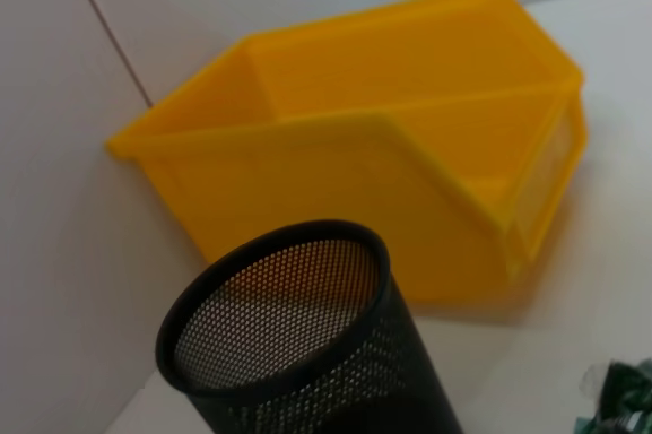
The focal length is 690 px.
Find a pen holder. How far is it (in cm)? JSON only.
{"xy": [318, 384], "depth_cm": 19.4}
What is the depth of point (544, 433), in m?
0.263
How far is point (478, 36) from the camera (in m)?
0.371
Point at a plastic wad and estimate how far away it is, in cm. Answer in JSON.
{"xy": [646, 413], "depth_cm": 22.5}
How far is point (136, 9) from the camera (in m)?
0.402
